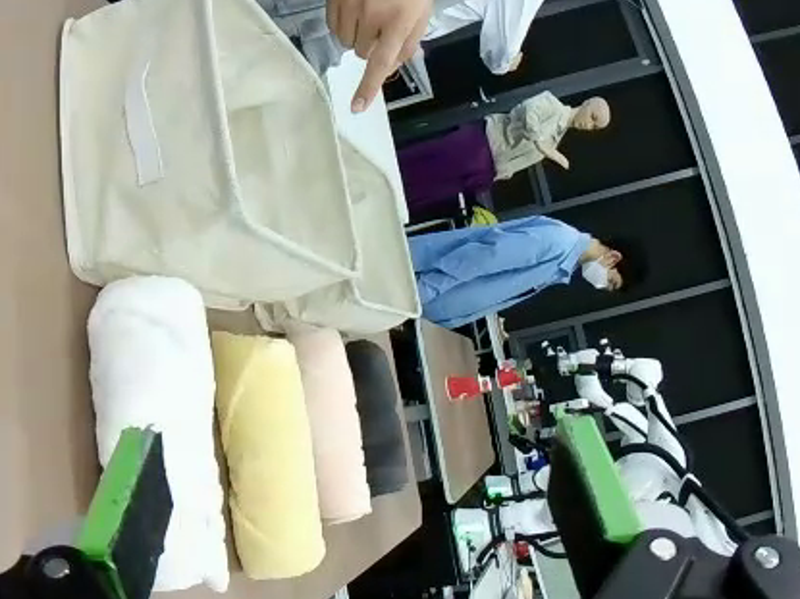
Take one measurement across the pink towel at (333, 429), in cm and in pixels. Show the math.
True span ~ 21.0 cm
Edge pixels: (315, 330), (350, 520)
Span in pixels = sqrt((350 - 315)**2 + (520 - 330)**2) = 193 px
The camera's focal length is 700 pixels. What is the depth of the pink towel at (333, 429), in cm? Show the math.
Distance from the camera = focal length * true span / span in pixels = 700 * 21.0 / 193 = 76.2 cm
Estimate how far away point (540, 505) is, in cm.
205.8
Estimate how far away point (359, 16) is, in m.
0.56
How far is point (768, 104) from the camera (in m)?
3.98
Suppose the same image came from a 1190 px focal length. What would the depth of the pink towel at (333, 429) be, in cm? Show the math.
Distance from the camera = focal length * true span / span in pixels = 1190 * 21.0 / 193 = 129.5 cm
